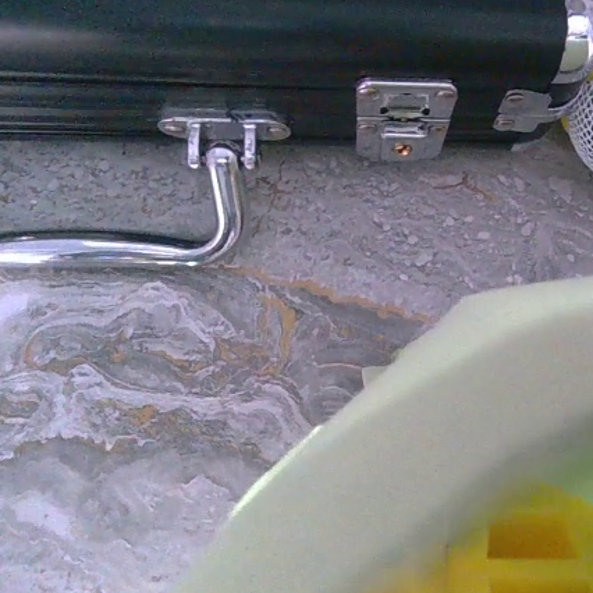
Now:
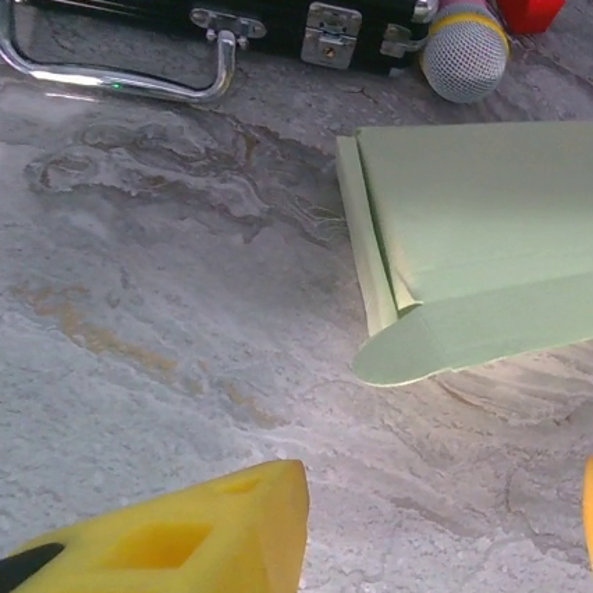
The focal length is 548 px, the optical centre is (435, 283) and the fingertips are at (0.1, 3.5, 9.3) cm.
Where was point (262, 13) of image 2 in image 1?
[279, 104]
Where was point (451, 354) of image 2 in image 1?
out of view
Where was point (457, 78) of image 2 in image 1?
out of view
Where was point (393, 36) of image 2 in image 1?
[517, 107]
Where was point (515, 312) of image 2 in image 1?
out of view
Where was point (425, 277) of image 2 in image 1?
out of view
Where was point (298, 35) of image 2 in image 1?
[348, 124]
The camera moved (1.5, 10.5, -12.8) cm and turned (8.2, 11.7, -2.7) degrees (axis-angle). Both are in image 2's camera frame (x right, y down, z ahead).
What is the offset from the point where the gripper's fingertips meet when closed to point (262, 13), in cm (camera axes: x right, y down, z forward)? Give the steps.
In image 1: (279, 104)
Lens distortion: small
Corrected for the turn = (279, 104) rotated by (-8.2, -11.7, 2.7) degrees = (165, 167)
Disparity in y = 167 - 13 = 154 px
Pixels from centre = 167 - 283 = -116 px
Depth = (focal length * move down - pixels from centre * move ahead) / disparity = (548 * 10.5 - (-116) * (-12.8)) / 154 = (5754 - 1484.8) / 154 = 4269.2 / 154 = 27.7 cm
Right of the camera: about -8.9 cm
Down from the camera: about -13.8 cm
Offset = (right, down, depth) - fingertips = (-8.9, -13.8, 27.7) - (0.1, 3.5, 9.3) = (-9.0, -17.3, 18.4) cm
Would the fingertips close on that exact spot? no
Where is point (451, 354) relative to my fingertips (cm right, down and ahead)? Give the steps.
In image 1: out of view, so can't triangulate
Depth: about 18.8 cm
Right of the camera = (x - centre x) * depth / focal length = (451 - 435) * 18.8 / 548 = 0.5 cm
Down from the camera = (y - centre y) * depth / focal length = (354 - 283) * 18.8 / 548 = 2.4 cm
Offset = (right, down, depth) - fingertips = (0.5, 2.4, 18.8) - (0.1, 3.5, 9.3) = (0.4, -1.1, 9.5) cm
Would the fingertips close on that exact spot? no
